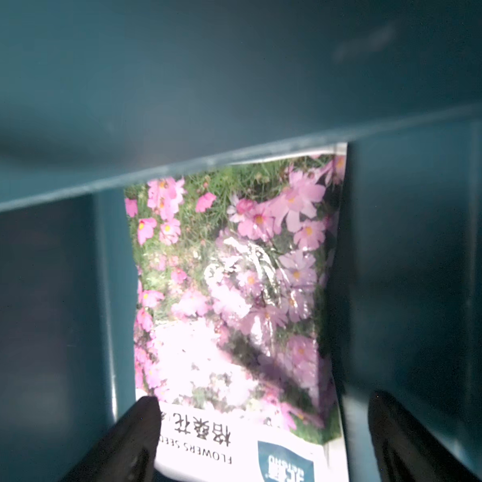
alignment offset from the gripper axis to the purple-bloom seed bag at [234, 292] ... 10 millimetres to the left, then 23 millimetres up
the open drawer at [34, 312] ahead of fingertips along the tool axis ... 33 millimetres
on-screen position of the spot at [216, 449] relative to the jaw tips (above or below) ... below
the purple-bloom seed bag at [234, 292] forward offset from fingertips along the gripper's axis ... 30 millimetres
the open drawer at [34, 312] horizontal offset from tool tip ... 100 millimetres to the left
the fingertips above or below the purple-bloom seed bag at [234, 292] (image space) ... below
